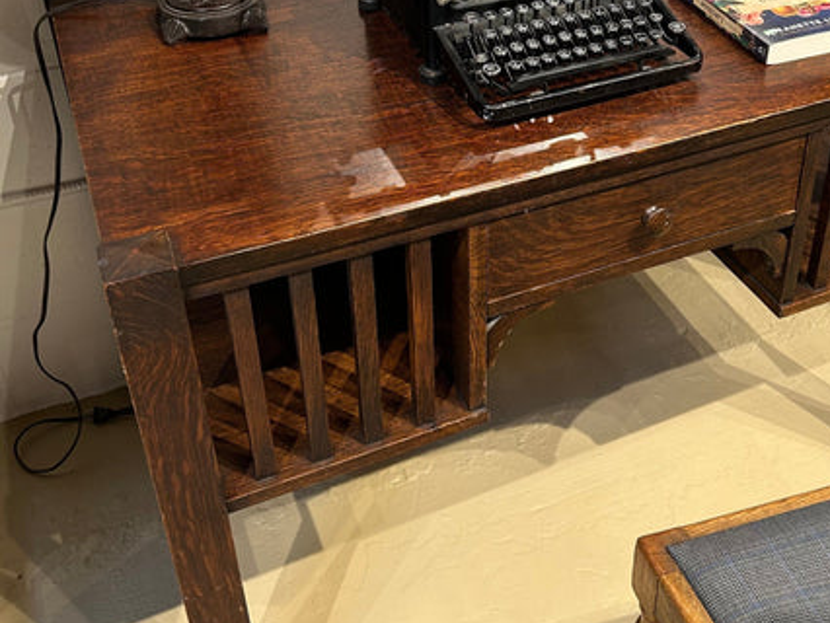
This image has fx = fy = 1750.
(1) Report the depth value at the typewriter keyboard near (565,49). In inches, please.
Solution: 70.0 in
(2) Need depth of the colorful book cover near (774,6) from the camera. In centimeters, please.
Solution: 189.4 cm
